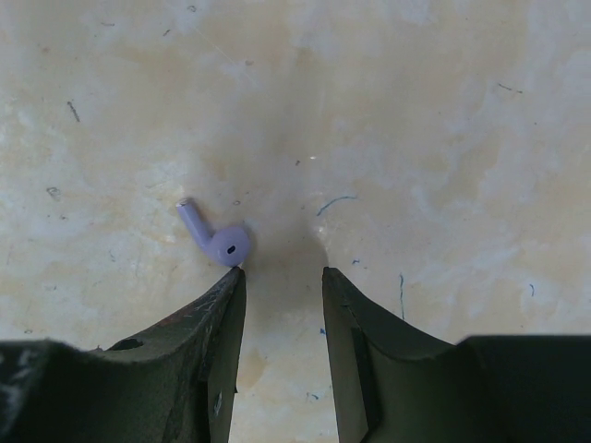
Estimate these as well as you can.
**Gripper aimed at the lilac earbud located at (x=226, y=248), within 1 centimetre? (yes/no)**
no

